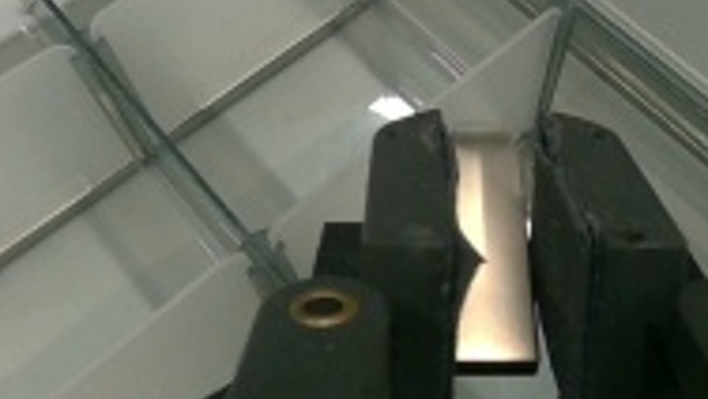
In the depth comparison of pixel x=495, y=69 and pixel x=24, y=355, the closer one is pixel x=495, y=69.
distance from pixel x=163, y=299 to pixel x=235, y=84 is roughly 4.7 cm
Along the camera's viewing axis, pixel x=235, y=84 is 17.6 cm out.
For pixel x=13, y=284 versus pixel x=529, y=58, the deeper object is pixel x=13, y=284.
